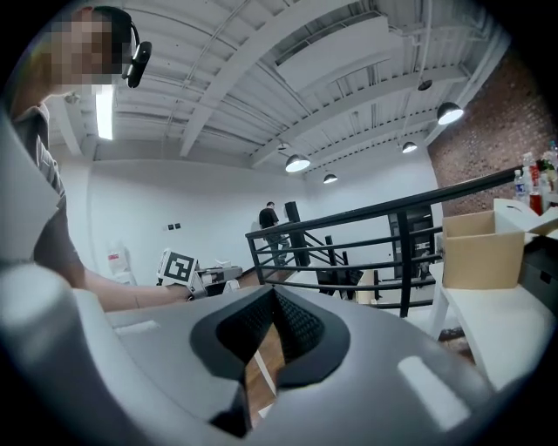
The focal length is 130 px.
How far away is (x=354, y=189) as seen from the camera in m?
5.06

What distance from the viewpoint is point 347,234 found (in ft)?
17.95

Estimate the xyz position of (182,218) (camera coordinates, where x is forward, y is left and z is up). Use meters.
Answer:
(2.123, 1.708, 0.000)

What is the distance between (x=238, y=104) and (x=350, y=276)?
6.35 meters

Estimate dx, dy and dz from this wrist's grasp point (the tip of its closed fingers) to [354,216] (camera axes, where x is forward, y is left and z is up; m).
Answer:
(0.709, -0.541, 0.065)

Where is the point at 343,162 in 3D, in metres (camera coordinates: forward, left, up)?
(5.154, -2.956, 2.453)

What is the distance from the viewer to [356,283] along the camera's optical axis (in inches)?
176.38

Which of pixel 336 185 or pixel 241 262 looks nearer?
pixel 241 262

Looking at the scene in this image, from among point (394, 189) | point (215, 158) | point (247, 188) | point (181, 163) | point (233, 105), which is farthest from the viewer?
point (394, 189)

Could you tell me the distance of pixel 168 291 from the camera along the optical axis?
0.21 metres

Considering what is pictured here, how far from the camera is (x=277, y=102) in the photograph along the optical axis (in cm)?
188.2

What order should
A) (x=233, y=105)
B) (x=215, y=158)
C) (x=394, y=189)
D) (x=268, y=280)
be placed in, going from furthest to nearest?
1. (x=394, y=189)
2. (x=215, y=158)
3. (x=233, y=105)
4. (x=268, y=280)

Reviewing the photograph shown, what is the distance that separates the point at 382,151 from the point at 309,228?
5731mm

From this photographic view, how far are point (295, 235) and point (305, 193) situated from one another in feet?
12.54

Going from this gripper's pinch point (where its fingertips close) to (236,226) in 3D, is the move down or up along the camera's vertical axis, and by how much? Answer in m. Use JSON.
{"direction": "down", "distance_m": 0.148}

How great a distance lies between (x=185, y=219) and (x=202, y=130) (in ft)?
5.65

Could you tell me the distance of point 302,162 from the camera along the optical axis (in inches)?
96.45

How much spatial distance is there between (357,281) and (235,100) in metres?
6.54

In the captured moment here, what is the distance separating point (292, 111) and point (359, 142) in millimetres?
2566

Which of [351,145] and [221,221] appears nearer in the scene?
[221,221]

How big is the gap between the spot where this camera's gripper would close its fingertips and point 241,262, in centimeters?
302.6

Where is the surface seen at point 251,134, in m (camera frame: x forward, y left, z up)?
(2.658, 0.546, 1.895)

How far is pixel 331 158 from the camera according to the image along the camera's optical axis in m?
5.03

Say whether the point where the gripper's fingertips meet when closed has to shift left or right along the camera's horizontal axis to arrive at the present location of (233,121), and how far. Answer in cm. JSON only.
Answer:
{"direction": "left", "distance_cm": 80.1}

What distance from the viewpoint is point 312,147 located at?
3.89m

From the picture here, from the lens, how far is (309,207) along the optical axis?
5848mm

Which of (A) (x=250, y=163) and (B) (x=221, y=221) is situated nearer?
(B) (x=221, y=221)
